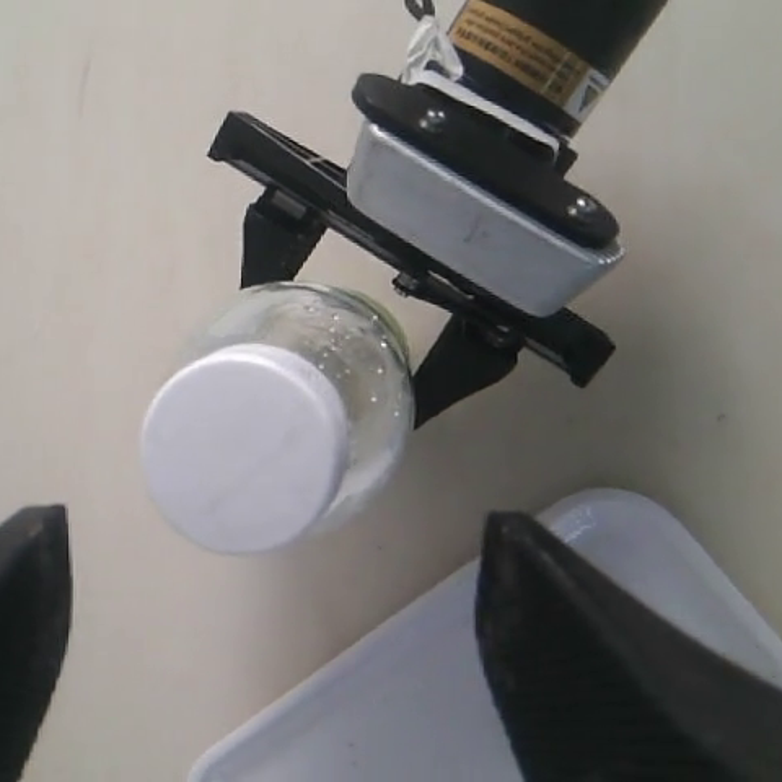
<question>Which way across the photo must the bottle be dragged so that it reaches the label? Answer right or left.</question>
<answer>Right</answer>
<question>in this photo, which way does the cap at column 246, row 432 have to slide to end up at the label: right or left?</question>
<answer>Right</answer>
<question>Hey, quick question: would the cap at column 246, row 432 be too wide for the gripper if the fingers open to 19 mm?</question>
<answer>Yes</answer>
<question>The label stays put; to reach it, must the cap at column 246, row 432 move farther from the camera or closer to it?</question>
<answer>Farther</answer>
<question>Would getting the bottle to the label involve moving it closer to the camera or farther from the camera?</question>
<answer>Farther</answer>
<question>Tell me whether the bottle needs to go down or up in the image to reach the label.</question>
<answer>Up</answer>
<question>If someone slid the cap at column 246, row 432 over to the label, would it travel up or down in the frame?</question>
<answer>Up</answer>
